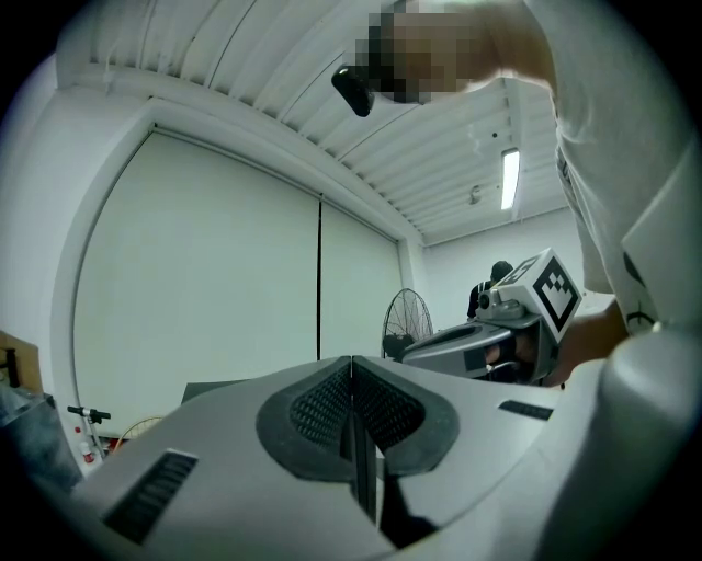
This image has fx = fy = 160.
point column 325, row 233-point column 457, row 250 closer to camera: point column 325, row 233
point column 263, row 238 camera depth: 3.6 feet
farther one between point column 274, row 361 and point column 333, row 319: point column 333, row 319
